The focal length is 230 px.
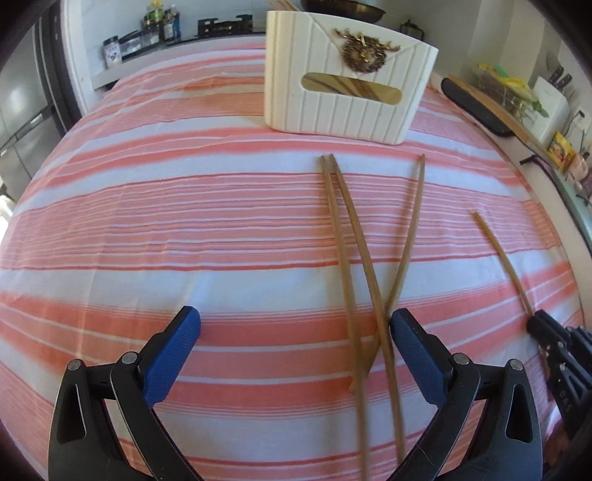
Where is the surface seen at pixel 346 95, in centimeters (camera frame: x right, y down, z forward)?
(4.8, -13.6, 17.3)

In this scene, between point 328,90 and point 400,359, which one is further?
point 328,90

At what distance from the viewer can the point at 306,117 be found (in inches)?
7.64

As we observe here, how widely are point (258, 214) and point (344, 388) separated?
116mm

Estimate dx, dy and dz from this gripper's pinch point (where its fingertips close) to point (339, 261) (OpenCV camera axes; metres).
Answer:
(0.027, -0.025, 0.004)

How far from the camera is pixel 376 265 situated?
0.135m

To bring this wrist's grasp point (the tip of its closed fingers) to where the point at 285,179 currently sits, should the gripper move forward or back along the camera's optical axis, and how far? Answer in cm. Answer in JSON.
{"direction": "forward", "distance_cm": 3.8}

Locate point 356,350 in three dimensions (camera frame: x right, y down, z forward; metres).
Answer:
(0.033, 0.055, 0.107)

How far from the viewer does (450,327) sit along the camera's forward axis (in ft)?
0.377

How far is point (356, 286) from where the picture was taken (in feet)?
0.414

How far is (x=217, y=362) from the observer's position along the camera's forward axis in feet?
0.323

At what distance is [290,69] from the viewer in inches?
5.99

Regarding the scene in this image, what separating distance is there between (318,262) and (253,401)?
0.085 metres

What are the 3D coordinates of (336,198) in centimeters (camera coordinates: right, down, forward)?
(3.1, -3.4, 16.3)

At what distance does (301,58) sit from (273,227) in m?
0.145

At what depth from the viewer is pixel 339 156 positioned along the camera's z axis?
7.51 inches

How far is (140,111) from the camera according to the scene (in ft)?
0.775

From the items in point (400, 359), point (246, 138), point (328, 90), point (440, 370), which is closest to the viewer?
point (440, 370)

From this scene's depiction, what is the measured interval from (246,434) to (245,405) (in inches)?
0.65

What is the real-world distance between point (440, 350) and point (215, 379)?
4.00 inches

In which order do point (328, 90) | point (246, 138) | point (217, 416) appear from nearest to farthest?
point (217, 416), point (328, 90), point (246, 138)

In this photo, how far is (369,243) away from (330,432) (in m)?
0.115

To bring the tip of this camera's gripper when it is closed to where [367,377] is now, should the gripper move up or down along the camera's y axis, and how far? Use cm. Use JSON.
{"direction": "down", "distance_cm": 3.3}

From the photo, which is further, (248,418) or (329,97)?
(329,97)

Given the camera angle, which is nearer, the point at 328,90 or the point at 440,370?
the point at 440,370

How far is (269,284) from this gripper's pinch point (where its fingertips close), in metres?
0.020

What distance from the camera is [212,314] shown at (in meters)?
0.111
